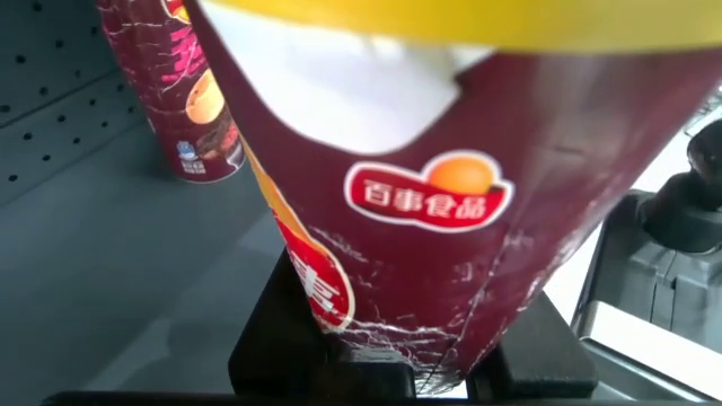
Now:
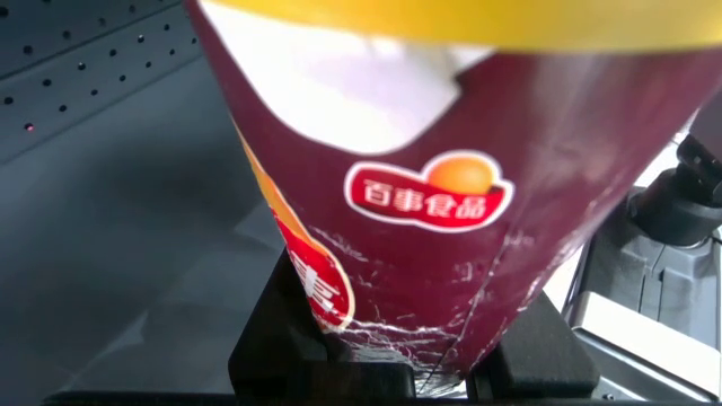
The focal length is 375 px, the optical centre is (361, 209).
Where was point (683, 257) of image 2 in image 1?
[696, 264]
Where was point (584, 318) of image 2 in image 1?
[593, 328]
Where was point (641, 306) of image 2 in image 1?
[652, 315]
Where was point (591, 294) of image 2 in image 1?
[600, 303]
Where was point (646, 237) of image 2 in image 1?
[656, 244]
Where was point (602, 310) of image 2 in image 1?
[612, 319]
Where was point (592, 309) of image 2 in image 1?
[601, 318]
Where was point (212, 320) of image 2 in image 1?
[217, 332]
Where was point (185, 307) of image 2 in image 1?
[191, 319]
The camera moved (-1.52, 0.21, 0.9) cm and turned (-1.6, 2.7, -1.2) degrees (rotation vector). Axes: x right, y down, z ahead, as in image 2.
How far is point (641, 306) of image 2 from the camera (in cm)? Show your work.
Same point in image 1: (652, 315)
Lens distortion: small
Corrected for the turn = (652, 315) rotated by (1.6, -2.7, 1.2) degrees = (621, 306)
Parallax in x = 621 − 641 = -20 px
Pixels from centre = 621 − 361 = 260 px
Depth = (focal length × move right − pixels from centre × move ahead) ÷ parallax = (375 × (-1.52) − 260 × 0.9) ÷ (-20) = (-570 − 234) ÷ (-20) = -804 ÷ (-20) = 40.2 cm
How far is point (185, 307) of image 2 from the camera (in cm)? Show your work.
Same point in image 1: (191, 319)
Lens distortion: small
Corrected for the turn = (191, 319) rotated by (1.6, -2.7, 1.2) degrees = (168, 306)
Parallax in x = 168 − 185 = -17 px
Pixels from centre = 168 − 361 = -193 px
Depth = (focal length × move right − pixels from centre × move ahead) ÷ parallax = (375 × (-1.52) − (-193) × 0.9) ÷ (-17) = (-570 − (-173.7)) ÷ (-17) = -396.3 ÷ (-17) = 23.3 cm
